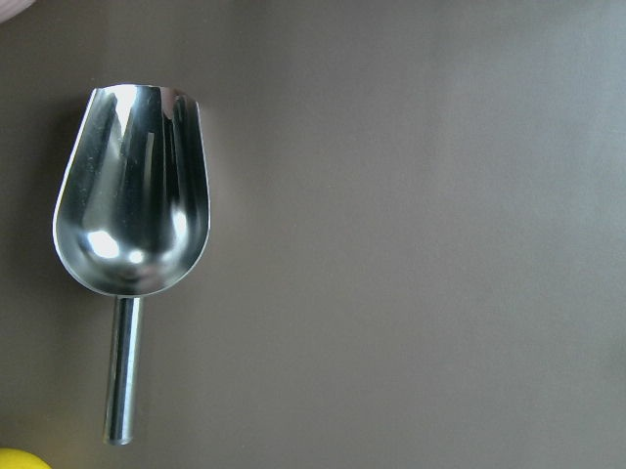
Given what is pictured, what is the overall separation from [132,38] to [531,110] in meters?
0.304

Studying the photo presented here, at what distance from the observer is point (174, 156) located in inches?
12.41

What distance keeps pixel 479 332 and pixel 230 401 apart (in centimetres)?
20.6

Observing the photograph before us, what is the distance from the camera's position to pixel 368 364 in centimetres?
36.0

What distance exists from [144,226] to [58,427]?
17.1 cm

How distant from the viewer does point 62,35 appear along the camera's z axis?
0.314m

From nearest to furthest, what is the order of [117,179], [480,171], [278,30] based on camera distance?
[117,179] → [278,30] → [480,171]

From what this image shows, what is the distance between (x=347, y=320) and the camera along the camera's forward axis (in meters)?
0.355

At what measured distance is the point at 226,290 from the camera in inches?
13.50

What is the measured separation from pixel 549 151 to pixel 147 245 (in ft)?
1.033

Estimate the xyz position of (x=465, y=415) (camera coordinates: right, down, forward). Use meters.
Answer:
(0.124, 0.151, 0.373)

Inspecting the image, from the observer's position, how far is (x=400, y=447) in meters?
0.369

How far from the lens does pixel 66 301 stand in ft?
1.086

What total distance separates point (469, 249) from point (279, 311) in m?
0.158

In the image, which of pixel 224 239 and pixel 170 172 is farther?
pixel 224 239

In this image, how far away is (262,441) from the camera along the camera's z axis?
357 millimetres

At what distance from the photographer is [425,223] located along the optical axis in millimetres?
354

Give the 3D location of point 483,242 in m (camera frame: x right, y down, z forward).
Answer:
(0.135, 0.008, 0.361)

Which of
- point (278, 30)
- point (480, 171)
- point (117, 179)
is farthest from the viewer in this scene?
point (480, 171)

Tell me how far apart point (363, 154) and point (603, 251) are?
21.6 cm

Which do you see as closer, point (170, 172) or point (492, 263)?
point (170, 172)

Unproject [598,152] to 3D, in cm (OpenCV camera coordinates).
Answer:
(22.9, -6.5, 36.4)
